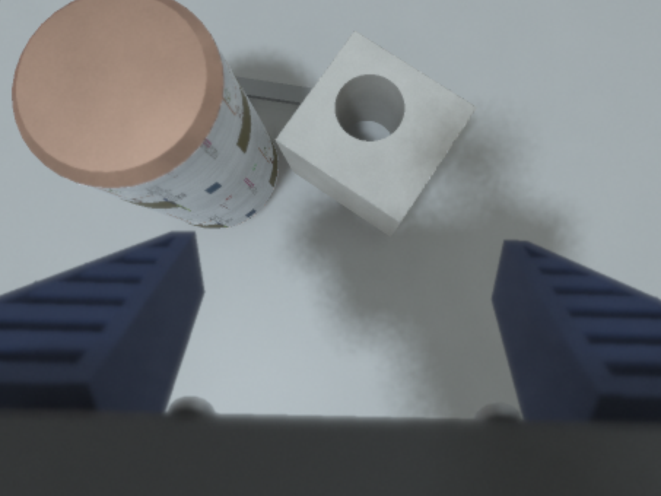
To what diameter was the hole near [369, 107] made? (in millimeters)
Roughly 30 mm.
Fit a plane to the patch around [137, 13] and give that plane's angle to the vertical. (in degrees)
Roughly 90 deg.
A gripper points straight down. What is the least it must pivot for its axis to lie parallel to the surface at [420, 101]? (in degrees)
Roughly 90 deg.
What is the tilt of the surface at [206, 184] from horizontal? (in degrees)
Roughly 90 deg.
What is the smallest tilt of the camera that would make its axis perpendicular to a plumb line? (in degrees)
Roughly 85 deg.
